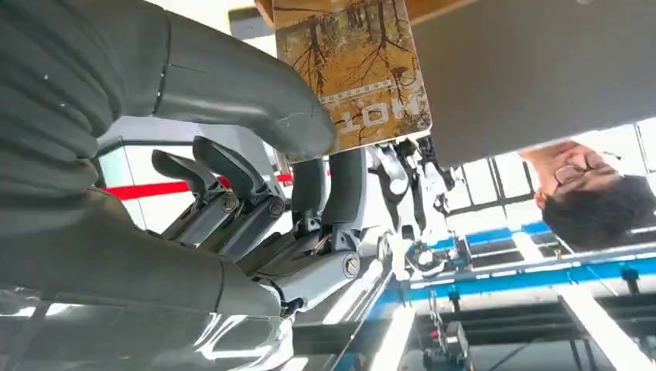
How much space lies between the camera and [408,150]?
2.12 metres

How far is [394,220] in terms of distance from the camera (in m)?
2.02
